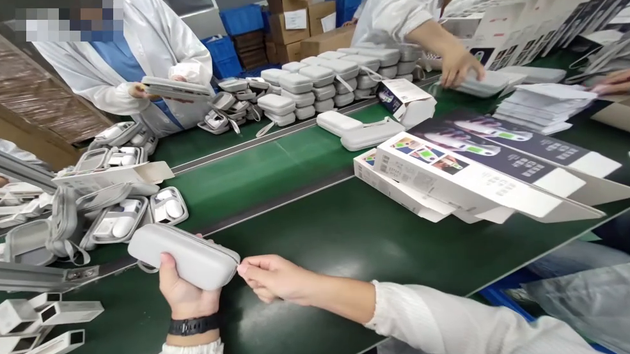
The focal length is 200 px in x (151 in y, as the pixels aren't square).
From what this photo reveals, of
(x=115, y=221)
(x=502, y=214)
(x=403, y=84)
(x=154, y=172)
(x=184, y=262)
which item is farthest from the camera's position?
(x=403, y=84)

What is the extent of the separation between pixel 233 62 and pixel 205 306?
3474 millimetres

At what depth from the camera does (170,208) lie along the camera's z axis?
1.509ft

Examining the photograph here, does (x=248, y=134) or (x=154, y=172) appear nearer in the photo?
(x=154, y=172)

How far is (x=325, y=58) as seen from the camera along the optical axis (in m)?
0.852

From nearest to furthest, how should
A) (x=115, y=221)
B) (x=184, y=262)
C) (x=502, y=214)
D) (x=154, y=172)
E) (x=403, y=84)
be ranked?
(x=184, y=262), (x=502, y=214), (x=115, y=221), (x=154, y=172), (x=403, y=84)

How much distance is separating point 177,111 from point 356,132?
67.2cm

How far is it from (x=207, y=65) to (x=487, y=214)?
0.971 meters

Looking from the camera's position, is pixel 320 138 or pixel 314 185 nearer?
pixel 314 185

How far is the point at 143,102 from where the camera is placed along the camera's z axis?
0.638 m

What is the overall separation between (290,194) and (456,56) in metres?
0.706

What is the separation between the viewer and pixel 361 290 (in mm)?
260

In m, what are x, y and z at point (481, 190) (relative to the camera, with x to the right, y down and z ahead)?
(0.204, 0.025, 0.278)

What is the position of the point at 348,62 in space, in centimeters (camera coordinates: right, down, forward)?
(10.1, -49.8, 74.4)

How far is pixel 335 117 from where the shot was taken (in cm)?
68.0

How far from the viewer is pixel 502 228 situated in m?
0.441

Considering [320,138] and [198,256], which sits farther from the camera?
[320,138]

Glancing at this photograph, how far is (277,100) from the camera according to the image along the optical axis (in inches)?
27.92

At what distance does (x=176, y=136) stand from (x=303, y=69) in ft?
2.105

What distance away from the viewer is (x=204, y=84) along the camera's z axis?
0.720 m

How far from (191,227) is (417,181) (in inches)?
19.56

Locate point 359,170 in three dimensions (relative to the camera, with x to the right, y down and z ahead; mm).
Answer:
(99, -17, 483)

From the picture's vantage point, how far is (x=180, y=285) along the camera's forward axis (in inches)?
9.77
